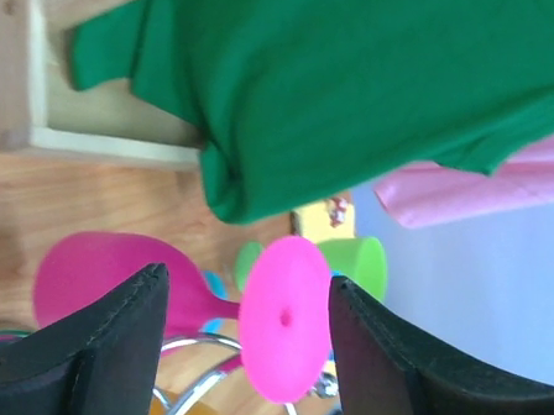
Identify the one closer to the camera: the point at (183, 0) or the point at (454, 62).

point at (454, 62)

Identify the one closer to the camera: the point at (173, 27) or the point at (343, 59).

point at (343, 59)

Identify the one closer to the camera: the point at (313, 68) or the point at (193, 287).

point at (193, 287)

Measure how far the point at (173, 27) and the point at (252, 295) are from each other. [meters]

0.32

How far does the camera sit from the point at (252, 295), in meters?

0.20

